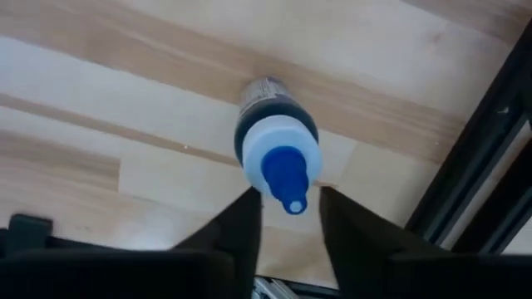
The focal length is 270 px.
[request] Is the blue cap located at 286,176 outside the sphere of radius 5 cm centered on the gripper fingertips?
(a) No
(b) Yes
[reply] (a) No
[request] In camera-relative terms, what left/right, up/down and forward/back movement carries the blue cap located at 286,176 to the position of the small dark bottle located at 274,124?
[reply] Left 0.3 cm / up 1.7 cm / forward 1.3 cm
